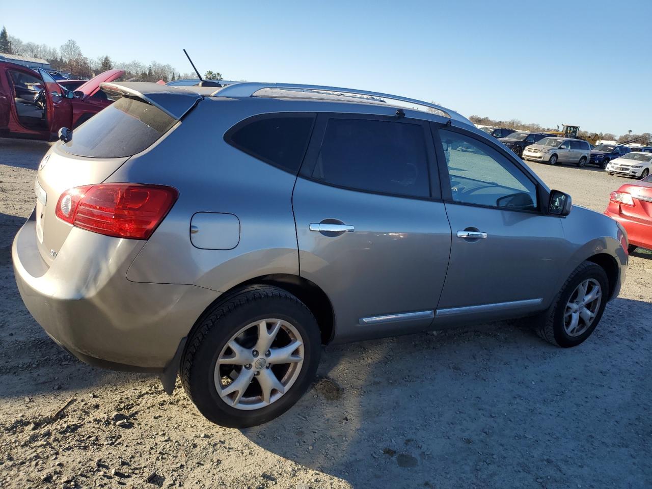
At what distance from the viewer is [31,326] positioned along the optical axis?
3.57 metres

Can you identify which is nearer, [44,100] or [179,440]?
[179,440]

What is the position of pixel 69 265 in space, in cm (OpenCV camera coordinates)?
(-119, 10, 235)

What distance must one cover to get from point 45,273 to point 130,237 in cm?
55

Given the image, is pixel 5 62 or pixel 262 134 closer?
pixel 262 134

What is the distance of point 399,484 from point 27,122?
1135 centimetres

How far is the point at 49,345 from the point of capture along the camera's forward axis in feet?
11.0

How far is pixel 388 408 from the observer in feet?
10.4

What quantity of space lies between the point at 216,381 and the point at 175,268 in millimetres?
671

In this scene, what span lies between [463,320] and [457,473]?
1.23 metres

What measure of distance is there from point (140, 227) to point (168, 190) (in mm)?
218

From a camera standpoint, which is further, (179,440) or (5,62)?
(5,62)

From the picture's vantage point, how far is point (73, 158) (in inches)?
105

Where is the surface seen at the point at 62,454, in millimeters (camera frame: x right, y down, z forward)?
(-1280, 1020, 2461)

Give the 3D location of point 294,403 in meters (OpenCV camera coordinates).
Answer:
(-0.18, 0.94, 2.98)

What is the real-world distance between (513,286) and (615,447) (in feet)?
3.99

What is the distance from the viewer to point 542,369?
393 centimetres

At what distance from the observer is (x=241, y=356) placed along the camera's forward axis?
105 inches

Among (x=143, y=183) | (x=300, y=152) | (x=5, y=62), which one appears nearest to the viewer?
(x=143, y=183)

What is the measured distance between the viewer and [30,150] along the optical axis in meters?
12.2

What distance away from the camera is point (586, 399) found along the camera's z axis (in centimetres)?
355

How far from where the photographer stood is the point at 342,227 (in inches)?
112

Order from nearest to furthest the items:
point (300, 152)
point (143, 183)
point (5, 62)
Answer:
point (143, 183) < point (300, 152) < point (5, 62)
